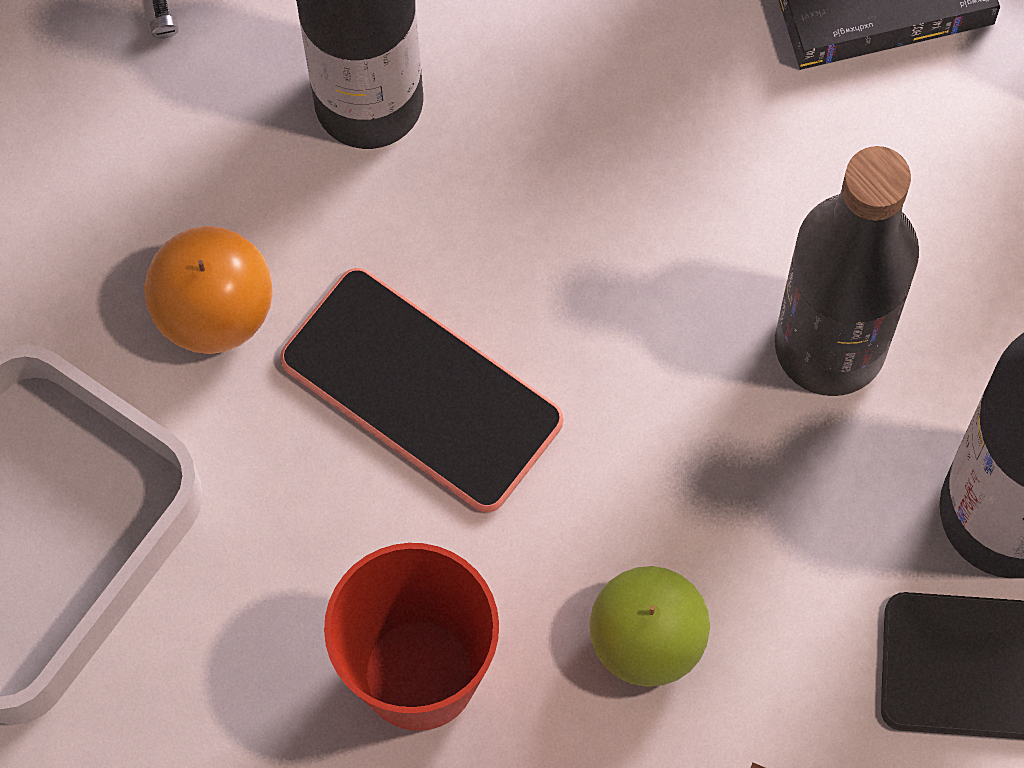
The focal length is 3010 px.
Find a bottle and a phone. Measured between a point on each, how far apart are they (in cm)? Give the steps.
Bottle: pixel (849, 278), depth ≈ 144.4 cm
Phone: pixel (422, 389), depth ≈ 158.4 cm
Offset across the image ≈ 21.5 cm
Depth offset = 158.4 - 144.4 = 14.0 cm
Total distance = √(offset across the image² + depth offset²) = √(21.5² + 14.0²) = 25.7 cm
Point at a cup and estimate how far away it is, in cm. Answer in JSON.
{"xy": [412, 633], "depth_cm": 154.7}
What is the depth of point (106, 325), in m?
1.60
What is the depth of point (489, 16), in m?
1.66
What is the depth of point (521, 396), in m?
1.58
